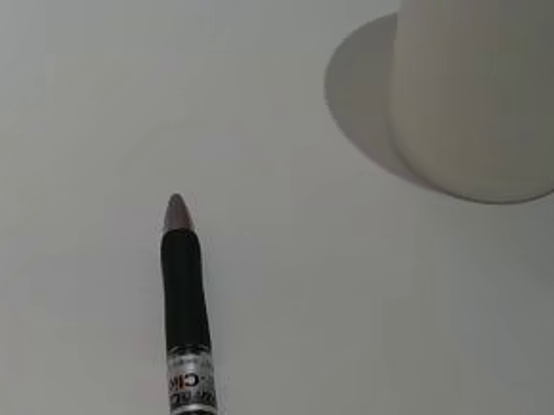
From the viewpoint of this photo, the pen holder @ (532, 2) is 18 cm away.
The distance between the lens and the surface at (520, 94) is 20 cm.
The surface at (81, 205) lies at roughly 22 cm from the camera.
The surface at (331, 266) appears at a camera distance of 22 cm.
